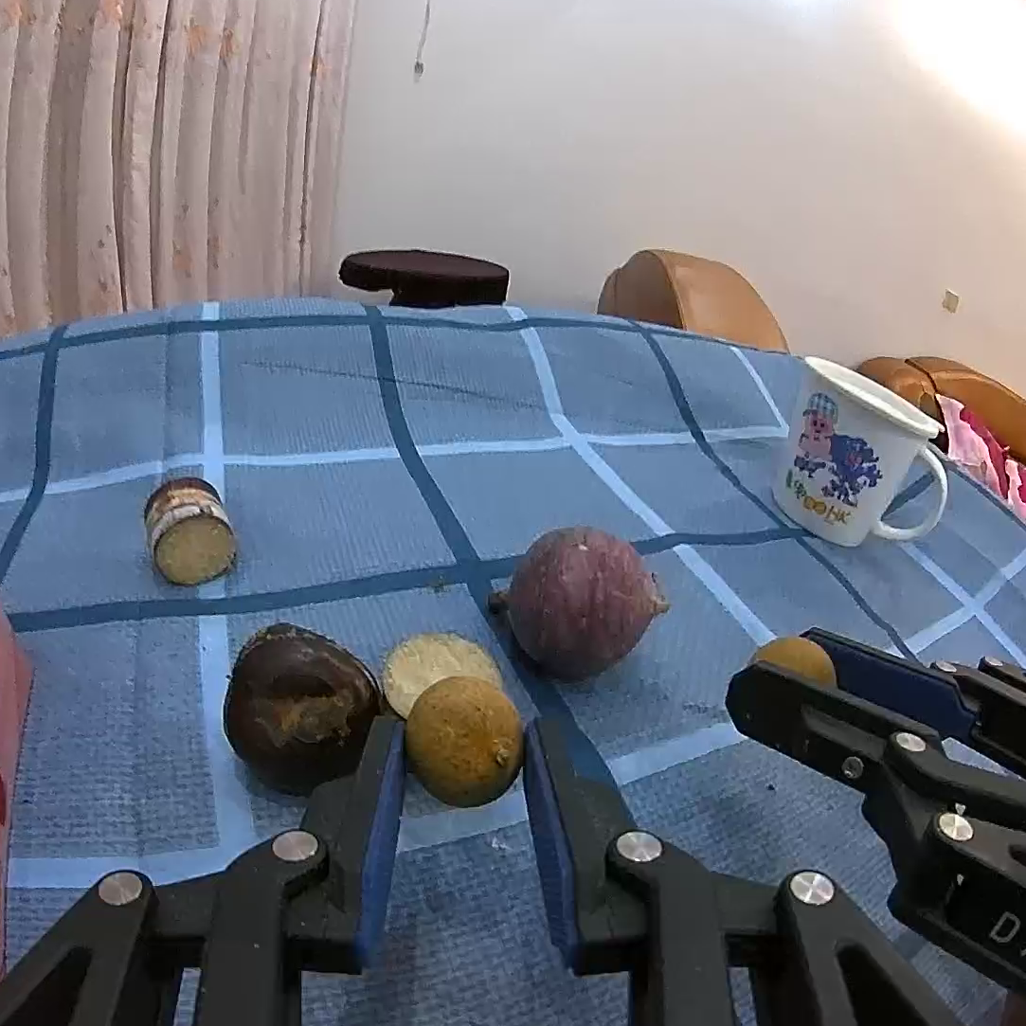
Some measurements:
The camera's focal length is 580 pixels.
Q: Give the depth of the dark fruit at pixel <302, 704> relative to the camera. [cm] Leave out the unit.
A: 14.5
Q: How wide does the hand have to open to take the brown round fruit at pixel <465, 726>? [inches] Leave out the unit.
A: 0.9
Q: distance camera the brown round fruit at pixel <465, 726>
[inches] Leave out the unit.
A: 4.4
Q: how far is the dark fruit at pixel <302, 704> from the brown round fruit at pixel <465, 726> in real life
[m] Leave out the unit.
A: 0.053
